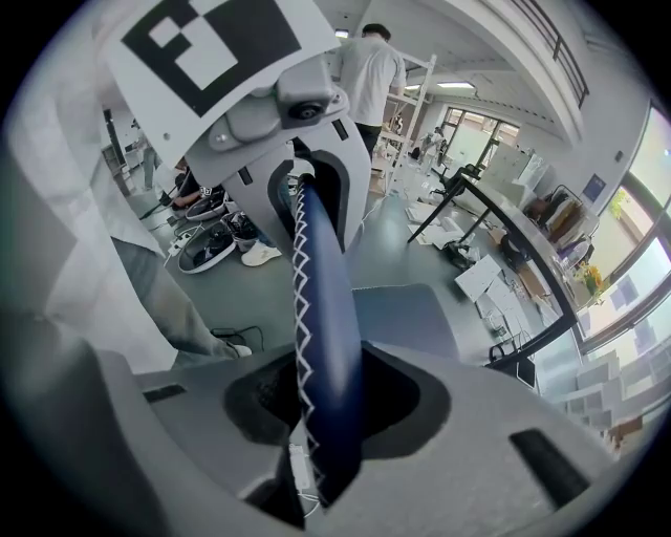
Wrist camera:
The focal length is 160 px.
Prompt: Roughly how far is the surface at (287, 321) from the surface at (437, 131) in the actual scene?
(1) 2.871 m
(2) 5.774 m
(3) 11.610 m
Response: 2

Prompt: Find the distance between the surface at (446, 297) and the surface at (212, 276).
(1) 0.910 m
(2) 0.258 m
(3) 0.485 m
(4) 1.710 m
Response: 4

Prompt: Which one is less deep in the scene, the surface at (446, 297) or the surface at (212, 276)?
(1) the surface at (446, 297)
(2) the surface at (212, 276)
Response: 2

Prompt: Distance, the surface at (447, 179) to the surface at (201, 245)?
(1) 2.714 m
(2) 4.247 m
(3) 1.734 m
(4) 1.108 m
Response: 2

